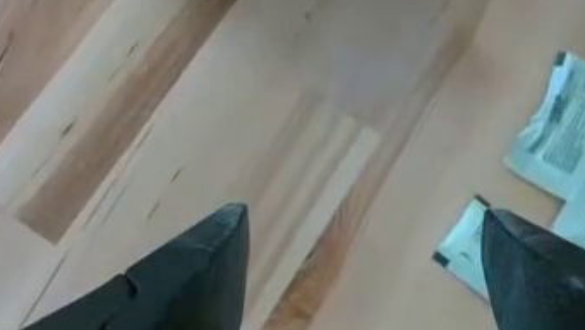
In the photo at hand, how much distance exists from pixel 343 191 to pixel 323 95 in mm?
43

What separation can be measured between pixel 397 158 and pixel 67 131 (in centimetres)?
14.1

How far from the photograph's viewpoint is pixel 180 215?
23.6 cm

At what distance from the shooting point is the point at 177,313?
2.66 inches

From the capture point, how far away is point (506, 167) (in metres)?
0.243

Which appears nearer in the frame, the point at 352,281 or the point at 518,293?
the point at 518,293

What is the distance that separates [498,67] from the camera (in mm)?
250

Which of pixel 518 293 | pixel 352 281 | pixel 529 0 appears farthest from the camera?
pixel 529 0

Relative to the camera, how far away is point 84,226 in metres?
0.234

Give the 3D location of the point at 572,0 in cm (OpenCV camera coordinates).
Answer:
(13.5, -7.9, 25.6)

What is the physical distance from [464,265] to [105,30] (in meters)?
0.186

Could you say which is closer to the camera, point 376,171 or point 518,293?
point 518,293

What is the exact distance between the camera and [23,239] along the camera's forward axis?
23.2 cm

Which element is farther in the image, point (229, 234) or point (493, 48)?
point (493, 48)

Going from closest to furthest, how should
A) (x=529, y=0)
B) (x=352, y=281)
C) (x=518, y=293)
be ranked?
(x=518, y=293) < (x=352, y=281) < (x=529, y=0)

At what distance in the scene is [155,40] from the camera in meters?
0.246

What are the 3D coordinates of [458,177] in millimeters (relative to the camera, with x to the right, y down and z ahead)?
(73, 6, 242)

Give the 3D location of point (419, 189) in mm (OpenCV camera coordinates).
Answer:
(56, 11, 241)

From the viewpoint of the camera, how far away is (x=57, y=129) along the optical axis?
23.9cm

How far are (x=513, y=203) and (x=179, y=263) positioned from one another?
196 millimetres

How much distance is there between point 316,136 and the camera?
242 mm

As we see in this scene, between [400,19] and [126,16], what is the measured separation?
0.404 feet
